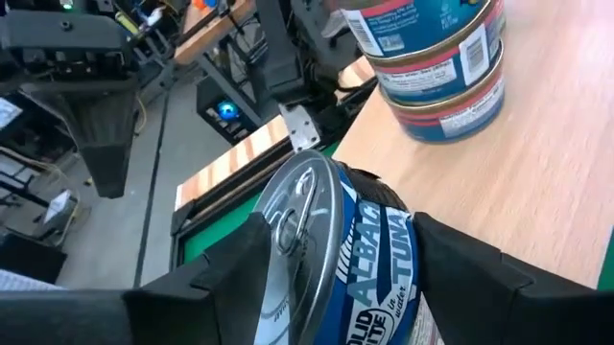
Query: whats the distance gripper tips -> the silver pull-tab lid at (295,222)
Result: 1.6 centimeters.
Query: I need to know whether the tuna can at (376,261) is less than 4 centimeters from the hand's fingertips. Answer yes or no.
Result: Yes.
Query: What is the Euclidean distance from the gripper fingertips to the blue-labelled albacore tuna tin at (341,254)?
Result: 2.7 centimeters.
